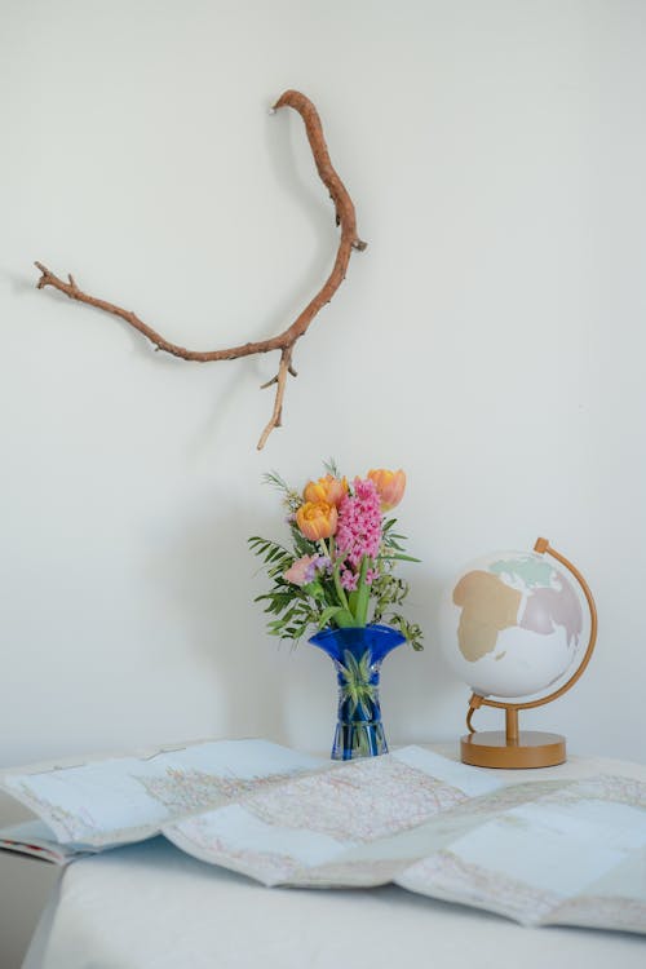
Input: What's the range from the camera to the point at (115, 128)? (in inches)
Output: 98.2 inches
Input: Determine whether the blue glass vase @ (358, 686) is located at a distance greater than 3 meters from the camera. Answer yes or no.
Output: No
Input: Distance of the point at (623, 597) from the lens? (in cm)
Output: 238.7 centimeters
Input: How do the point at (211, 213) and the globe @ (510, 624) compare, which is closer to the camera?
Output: The globe @ (510, 624)
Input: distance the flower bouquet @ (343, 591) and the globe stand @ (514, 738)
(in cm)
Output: 31.4 centimeters
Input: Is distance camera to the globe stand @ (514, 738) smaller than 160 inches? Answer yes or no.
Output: Yes
